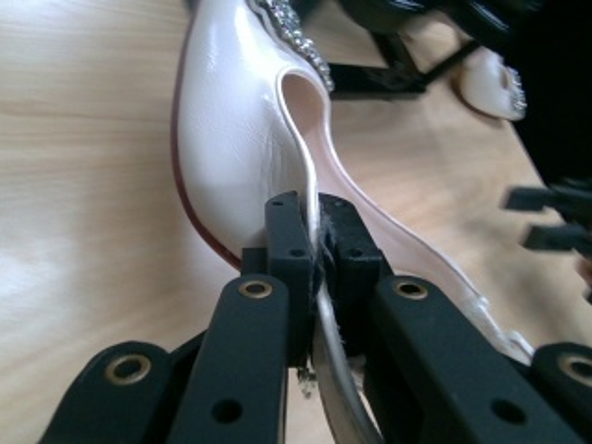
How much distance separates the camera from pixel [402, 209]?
That's 34.0 cm.
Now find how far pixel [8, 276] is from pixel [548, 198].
Straight line: 41.6 cm.
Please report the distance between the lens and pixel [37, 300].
About 14.6 cm.
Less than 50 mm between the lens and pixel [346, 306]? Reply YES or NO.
NO
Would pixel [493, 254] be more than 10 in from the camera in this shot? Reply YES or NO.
YES
